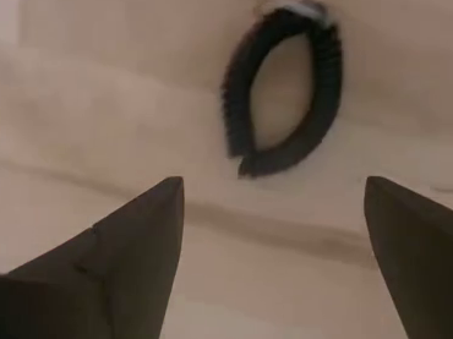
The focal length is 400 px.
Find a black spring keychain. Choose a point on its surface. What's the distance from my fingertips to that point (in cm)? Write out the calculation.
Where the fingertips would meet: pixel (279, 193), depth ≈ 10.9 cm
Black spring keychain: pixel (282, 91), depth ≈ 15.5 cm
Forward = object depth - fingertip depth = 15.5 - 10.9 = 4.6 cm
Right of the fingertips ≈ 0.6 cm
Down from the fingertips ≈ -3.2 cm
Straight-line distance = sqrt(forward^2 + right^2 + down^2) = sqrt(4.6^2 + 0.6^2 + (-3.2)^2) = 5.6 cm
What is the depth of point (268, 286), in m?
0.181
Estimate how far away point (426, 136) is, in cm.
15.4
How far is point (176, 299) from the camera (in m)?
0.188
